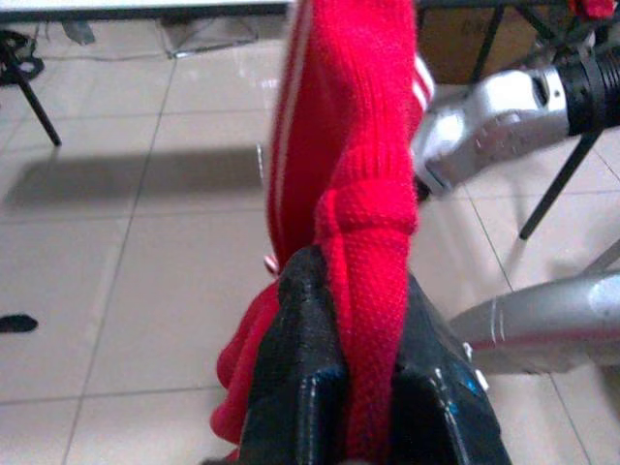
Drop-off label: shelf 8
Tell me the distance between the spot at x=78, y=361 and the point at x=362, y=253. No need to be exact. Reply in plain English.
approx 1064 millimeters
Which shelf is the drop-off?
Shelf 8
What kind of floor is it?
The floor is covered with light-coloured tiles.
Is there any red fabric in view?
Yes, there is red fabric in view.
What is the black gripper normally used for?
Grasping and holding things
